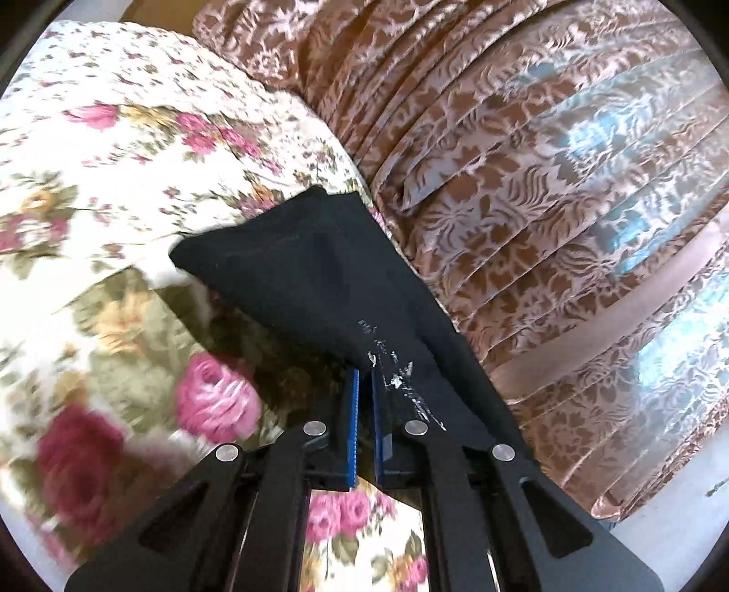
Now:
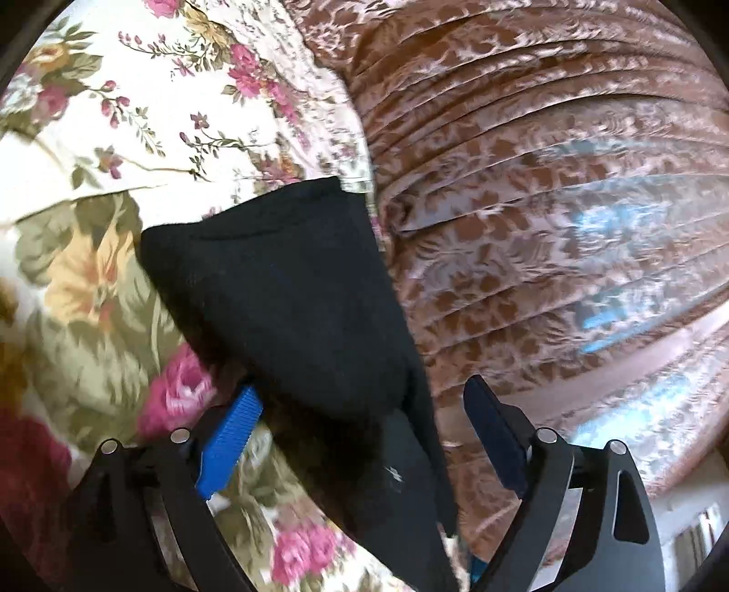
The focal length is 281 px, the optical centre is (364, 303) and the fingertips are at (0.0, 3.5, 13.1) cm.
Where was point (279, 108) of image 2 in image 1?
[239, 149]
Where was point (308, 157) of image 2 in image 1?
[282, 179]
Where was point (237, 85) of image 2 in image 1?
[193, 149]
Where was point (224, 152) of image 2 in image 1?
[201, 206]
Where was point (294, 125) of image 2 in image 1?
[258, 157]
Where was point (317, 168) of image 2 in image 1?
[296, 184]
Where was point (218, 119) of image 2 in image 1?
[187, 183]
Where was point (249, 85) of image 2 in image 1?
[203, 143]
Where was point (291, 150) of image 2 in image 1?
[262, 180]
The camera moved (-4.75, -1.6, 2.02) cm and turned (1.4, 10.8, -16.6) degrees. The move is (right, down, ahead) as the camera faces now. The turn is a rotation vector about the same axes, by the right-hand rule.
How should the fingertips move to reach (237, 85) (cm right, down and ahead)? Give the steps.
Match in image 1: (193, 149)
Lens distortion: large, but it mostly cancels out here
With the camera's turn undone = (193, 149) rotated by (-1.4, -10.8, 16.6) degrees = (175, 84)
Parallax in x = 175 - 237 = -62 px
Pixels from centre = 175 - 364 = -189 px
Depth = (focal length × move right - pixels from centre × move ahead) / parallax = (281 × (-4.75) - (-189) × 2.02) / (-62) = (-1334.75 - (-381.78)) / (-62) = -952.97 / (-62) = 15.4 cm
Right of the camera ≈ -10.1 cm
Down from the camera ≈ -17.3 cm
Offset = (right, down, depth) - fingertips = (-10.1, -17.3, 15.4) - (0.0, 3.5, 13.1) = (-10.1, -20.8, 2.3) cm
Between the fingers? no
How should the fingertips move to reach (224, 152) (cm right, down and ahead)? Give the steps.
Match in image 1: (201, 206)
Lens distortion: large, but it mostly cancels out here
With the camera's turn undone = (201, 206) rotated by (-1.4, -10.8, 16.6) degrees = (164, 146)
Parallax in x = 164 - 224 = -60 px
Pixels from centre = 164 - 364 = -200 px
Depth = (focal length × move right - pixels from centre × move ahead) / parallax = (281 × (-4.75) - (-200) × 2.02) / (-60) = (-1334.75 - (-404)) / (-60) = -930.75 / (-60) = 15.5 cm
Right of the camera ≈ -9.6 cm
Down from the camera ≈ -10.4 cm
Offset = (right, down, depth) - fingertips = (-9.6, -10.4, 15.5) - (0.0, 3.5, 13.1) = (-9.6, -13.9, 2.4) cm
Between the fingers? no
